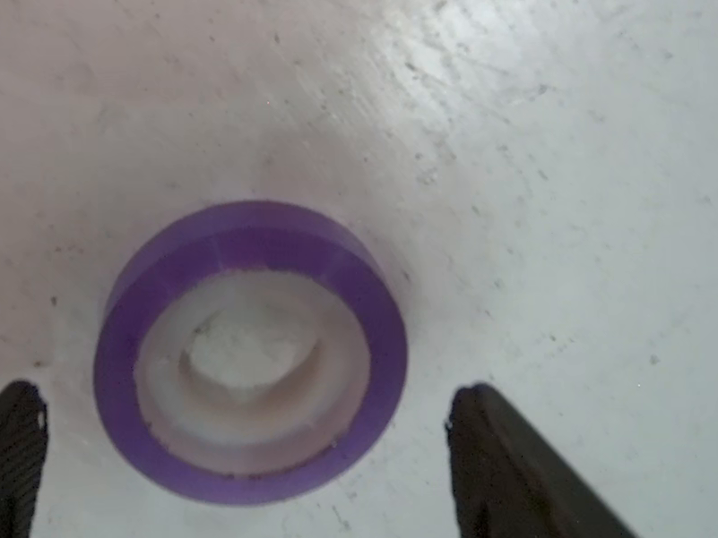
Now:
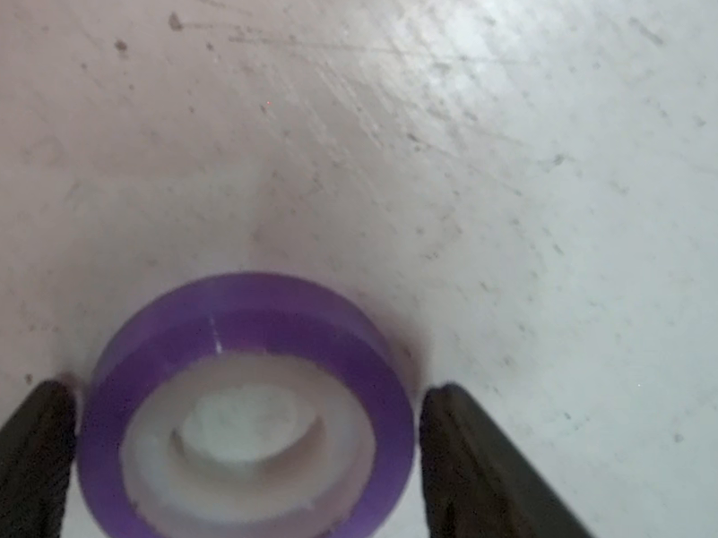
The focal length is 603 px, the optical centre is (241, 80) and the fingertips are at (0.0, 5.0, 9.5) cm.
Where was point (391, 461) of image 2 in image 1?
[386, 376]
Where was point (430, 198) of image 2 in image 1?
[427, 124]
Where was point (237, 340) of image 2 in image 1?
[241, 259]
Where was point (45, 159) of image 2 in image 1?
[76, 84]
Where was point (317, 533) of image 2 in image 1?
[320, 449]
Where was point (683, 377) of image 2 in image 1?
[657, 300]
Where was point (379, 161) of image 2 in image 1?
[380, 89]
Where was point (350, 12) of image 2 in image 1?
out of view
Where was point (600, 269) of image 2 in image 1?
[580, 194]
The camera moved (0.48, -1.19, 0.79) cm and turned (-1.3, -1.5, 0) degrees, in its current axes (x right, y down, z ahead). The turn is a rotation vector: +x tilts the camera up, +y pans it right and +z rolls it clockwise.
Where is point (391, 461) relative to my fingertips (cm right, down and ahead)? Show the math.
Match in image 1: (386, 376)
Lens distortion: small
With the camera's turn undone = (386, 376) rotated by (1.3, 1.5, 0) degrees = (401, 361)
Shift in y = 361 - 461 = -100 px
Pixels from centre = 361 - 80 = 281 px
Depth = (focal length × move down - pixels from centre × move ahead) / shift = (603 × (-1.19) - 281 × 0.79) / (-100) = (-717.57 - 221.99) / (-100) = -939.56 / (-100) = 9.4 cm
Right of the camera ≈ 2.3 cm
Down from the camera ≈ 5.6 cm
Offset = (right, down, depth) - fingertips = (2.3, 5.6, 9.4) - (0.0, 5.0, 9.5) = (2.3, 0.6, -0.1) cm
Between the fingers? maybe
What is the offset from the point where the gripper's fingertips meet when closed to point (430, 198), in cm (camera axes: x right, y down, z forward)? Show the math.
Match in image 1: (427, 124)
Lens distortion: small
With the camera's turn undone = (427, 124) rotated by (1.3, 1.5, 0) degrees = (444, 111)
Shift in y = 111 - 198 = -87 px
Pixels from centre = 111 - 80 = 31 px
Depth = (focal length × move down - pixels from centre × move ahead) / shift = (603 × (-1.19) - 31 × 0.79) / (-87) = (-717.57 - 24.49) / (-87) = -742.06 / (-87) = 8.5 cm
Right of the camera = (x - centre x) × depth / focal length = (430 - 241) × 8.5 / 603 = 2.7 cm
Down from the camera = (y - centre y) × depth / focal length = (198 - 80) × 8.5 / 603 = 1.7 cm
Offset = (right, down, depth) - fingertips = (2.7, 1.7, 8.5) - (0.0, 5.0, 9.5) = (2.7, -3.3, -1.0) cm
Between the fingers? no
